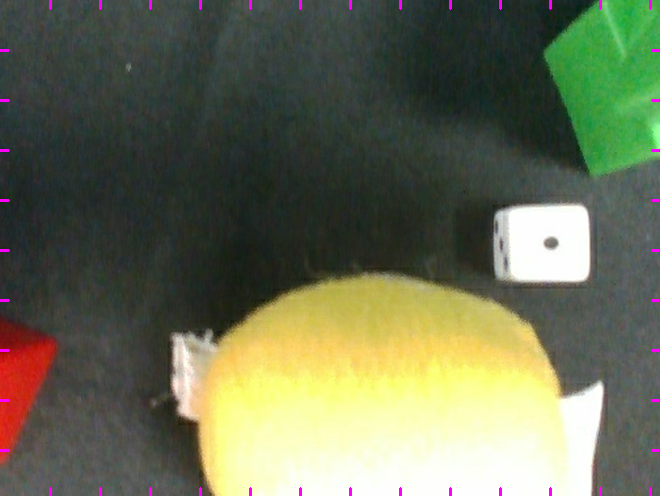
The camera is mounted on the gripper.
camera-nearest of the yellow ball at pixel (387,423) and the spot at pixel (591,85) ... The yellow ball at pixel (387,423).
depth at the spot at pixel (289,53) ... 185mm.
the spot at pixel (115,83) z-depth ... 184mm.
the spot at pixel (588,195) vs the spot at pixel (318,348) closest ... The spot at pixel (318,348).
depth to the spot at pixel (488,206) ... 184mm.
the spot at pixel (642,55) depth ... 140mm.
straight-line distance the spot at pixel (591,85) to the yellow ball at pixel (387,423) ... 85mm.
